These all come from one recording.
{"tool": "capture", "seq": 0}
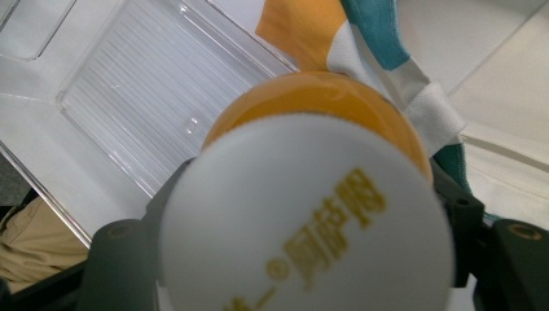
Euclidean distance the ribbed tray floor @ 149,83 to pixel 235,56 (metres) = 0.082
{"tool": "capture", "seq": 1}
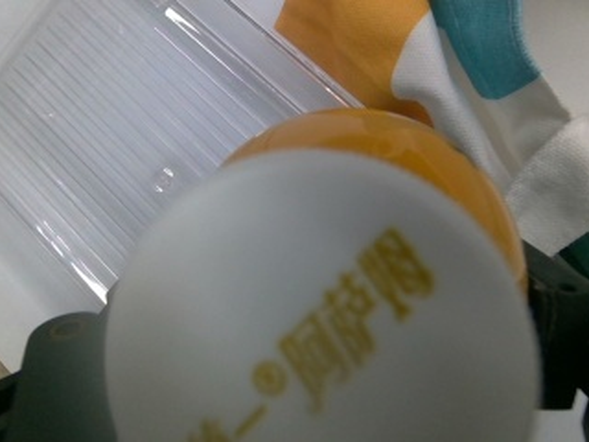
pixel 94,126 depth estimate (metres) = 0.222
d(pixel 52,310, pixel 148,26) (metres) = 0.167
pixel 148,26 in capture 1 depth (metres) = 0.216
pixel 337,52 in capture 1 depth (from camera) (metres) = 0.141
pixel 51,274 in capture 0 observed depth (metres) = 0.371
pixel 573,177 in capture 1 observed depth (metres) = 0.102
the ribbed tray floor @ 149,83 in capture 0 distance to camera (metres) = 0.247
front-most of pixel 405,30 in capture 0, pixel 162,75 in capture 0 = pixel 405,30 in capture 0
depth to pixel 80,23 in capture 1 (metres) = 0.225
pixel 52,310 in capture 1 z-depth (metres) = 0.226
